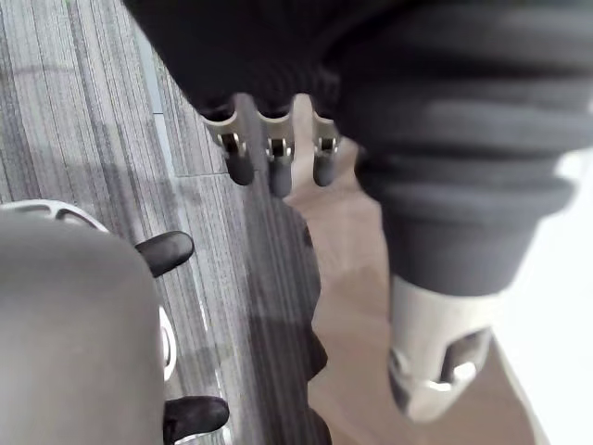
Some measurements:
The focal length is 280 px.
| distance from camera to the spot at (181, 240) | 19 in |
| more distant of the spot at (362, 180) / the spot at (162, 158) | The spot at (162, 158) |
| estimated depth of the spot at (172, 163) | 23 in |
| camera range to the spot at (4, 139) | 18 in |
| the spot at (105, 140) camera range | 21 in |
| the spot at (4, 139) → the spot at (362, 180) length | 27 in |
